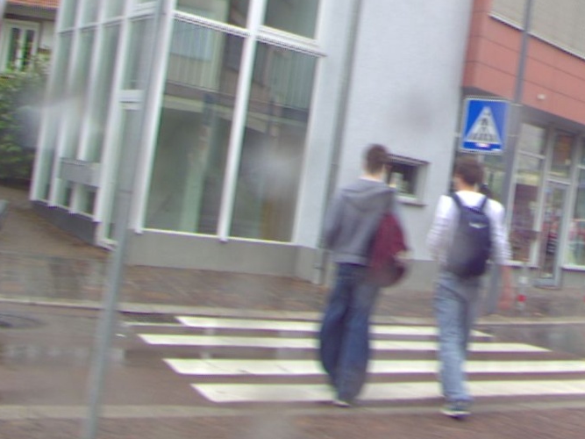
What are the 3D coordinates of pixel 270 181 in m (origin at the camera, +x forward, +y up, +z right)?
(15.14, 0.63, -0.33)

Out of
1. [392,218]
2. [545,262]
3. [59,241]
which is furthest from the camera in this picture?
[545,262]

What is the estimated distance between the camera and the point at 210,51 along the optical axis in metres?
14.3

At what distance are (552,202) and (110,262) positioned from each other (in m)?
9.26

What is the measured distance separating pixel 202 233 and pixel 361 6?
4.87 m

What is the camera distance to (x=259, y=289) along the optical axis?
1193 cm

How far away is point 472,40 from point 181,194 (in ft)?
17.3

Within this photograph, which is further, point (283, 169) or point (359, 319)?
point (283, 169)

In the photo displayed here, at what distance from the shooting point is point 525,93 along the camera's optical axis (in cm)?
1504

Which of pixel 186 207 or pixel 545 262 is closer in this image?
pixel 186 207

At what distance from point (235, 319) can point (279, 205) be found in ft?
17.5

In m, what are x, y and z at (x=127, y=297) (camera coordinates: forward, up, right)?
(10.22, -0.82, -1.76)

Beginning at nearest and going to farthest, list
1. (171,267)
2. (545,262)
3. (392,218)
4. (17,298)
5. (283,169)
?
(392,218)
(17,298)
(171,267)
(283,169)
(545,262)

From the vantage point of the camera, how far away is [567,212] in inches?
708

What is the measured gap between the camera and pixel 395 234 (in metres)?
6.14

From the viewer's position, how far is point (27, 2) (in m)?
23.4

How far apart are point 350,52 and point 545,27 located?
462 cm

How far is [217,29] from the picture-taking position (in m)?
12.9

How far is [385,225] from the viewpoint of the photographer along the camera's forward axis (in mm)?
6079

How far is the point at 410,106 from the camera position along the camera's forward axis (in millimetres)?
13635

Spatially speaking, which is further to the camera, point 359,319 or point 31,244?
point 31,244

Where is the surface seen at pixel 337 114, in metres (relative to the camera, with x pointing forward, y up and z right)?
(13.14, 1.52, 0.69)

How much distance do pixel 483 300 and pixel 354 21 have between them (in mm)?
7689
